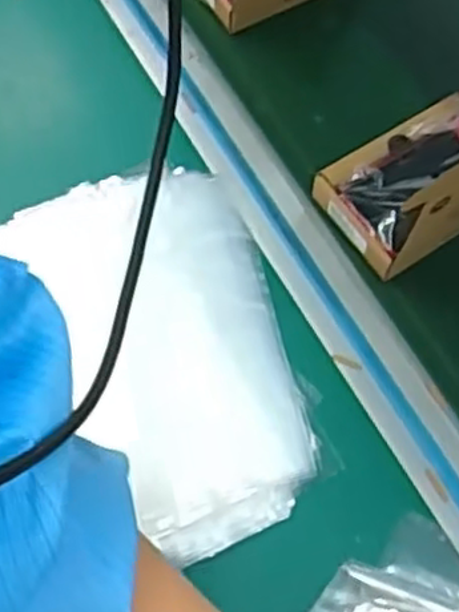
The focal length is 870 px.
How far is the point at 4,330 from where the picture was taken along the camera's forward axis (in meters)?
0.31

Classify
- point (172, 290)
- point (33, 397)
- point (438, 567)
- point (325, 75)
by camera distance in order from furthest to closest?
1. point (325, 75)
2. point (172, 290)
3. point (438, 567)
4. point (33, 397)

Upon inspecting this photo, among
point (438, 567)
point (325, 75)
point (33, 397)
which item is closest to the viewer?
point (33, 397)

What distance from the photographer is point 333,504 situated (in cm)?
48.4

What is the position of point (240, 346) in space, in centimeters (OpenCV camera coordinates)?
(0.7, 2.4, 52.2)

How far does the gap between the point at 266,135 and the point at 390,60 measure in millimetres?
131

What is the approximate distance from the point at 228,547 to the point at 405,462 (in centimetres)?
11.3

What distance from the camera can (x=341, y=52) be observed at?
0.63m

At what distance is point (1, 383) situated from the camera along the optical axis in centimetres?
30.0

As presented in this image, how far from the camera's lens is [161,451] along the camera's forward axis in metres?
0.49

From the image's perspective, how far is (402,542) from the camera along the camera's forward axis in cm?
47.5

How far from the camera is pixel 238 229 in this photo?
21.88 inches

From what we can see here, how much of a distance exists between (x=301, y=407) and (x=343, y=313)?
72 mm

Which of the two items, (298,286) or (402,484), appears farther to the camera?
(298,286)

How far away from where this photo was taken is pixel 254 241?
1.813 ft

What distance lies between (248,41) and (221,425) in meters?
0.29

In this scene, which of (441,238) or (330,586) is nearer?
(330,586)

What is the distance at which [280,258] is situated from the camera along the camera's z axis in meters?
0.55

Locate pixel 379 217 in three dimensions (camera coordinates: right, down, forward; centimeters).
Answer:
(9.5, -5.6, 54.7)

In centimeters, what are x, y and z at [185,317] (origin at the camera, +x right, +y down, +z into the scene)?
(-2.6, 0.7, 52.7)

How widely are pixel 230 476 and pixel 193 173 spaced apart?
8.18 inches

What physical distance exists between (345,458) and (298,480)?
0.03m
